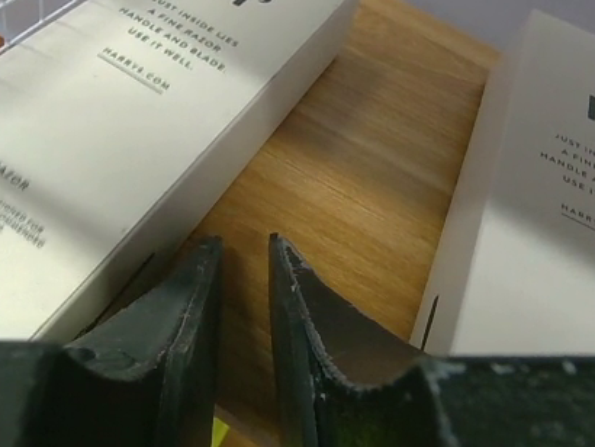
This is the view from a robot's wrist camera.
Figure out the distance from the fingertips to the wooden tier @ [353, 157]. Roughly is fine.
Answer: about 6 cm
